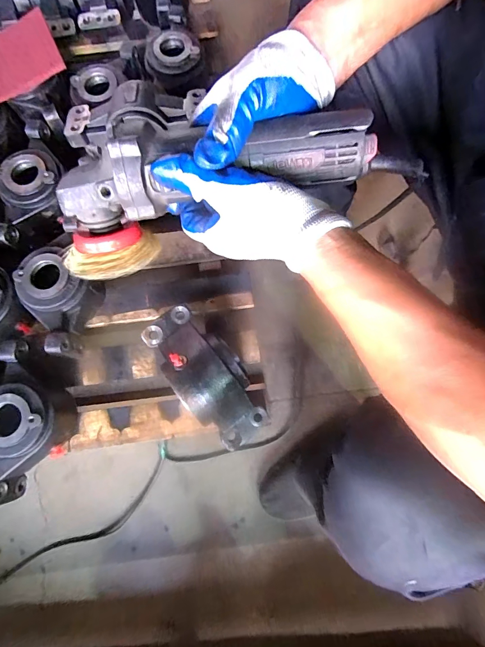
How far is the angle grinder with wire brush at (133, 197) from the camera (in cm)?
30.9
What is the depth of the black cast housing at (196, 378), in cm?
53.1
